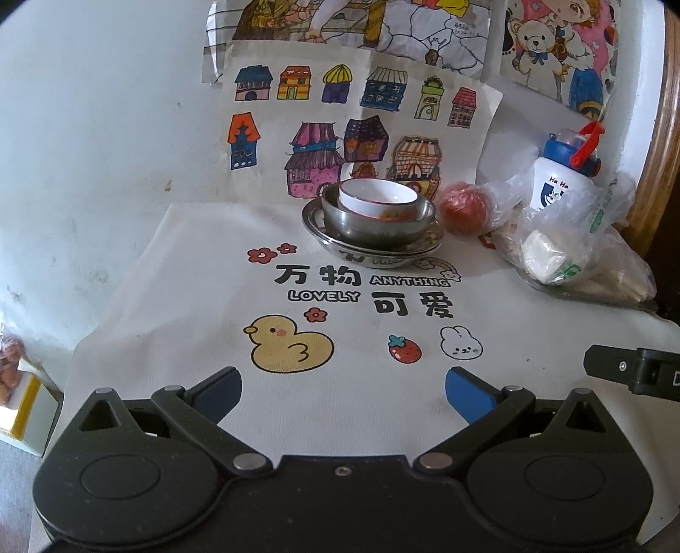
Quick one: depth of the surface at 364,446? Measure in metres. A rough figure will do.
0.18 m
Locate a blue cap with one point.
562,152
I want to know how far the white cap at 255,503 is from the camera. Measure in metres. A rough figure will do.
This image doesn't seem to have a white cap in it.
Find a steel plate. Give the pixel, then the depth in metres.
372,255, 0.30 m
